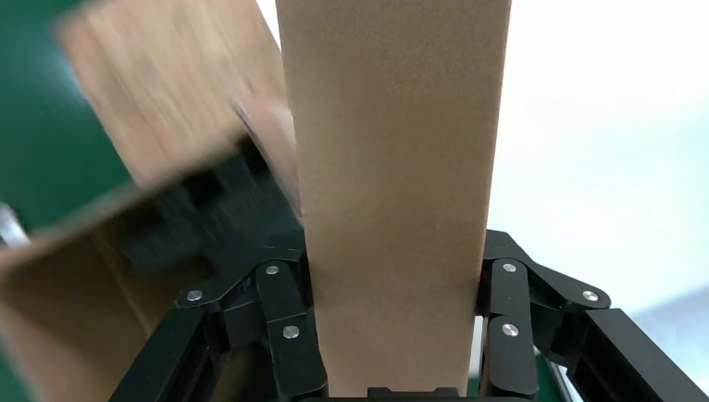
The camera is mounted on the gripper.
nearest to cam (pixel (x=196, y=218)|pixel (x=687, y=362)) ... Pixel (x=196, y=218).
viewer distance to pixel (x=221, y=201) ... 0.513 m.
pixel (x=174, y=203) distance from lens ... 0.509 m.
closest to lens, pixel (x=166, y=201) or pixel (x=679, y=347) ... Pixel (x=166, y=201).
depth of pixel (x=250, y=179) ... 0.520 m.
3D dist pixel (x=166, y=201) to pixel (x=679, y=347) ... 1.074 m.
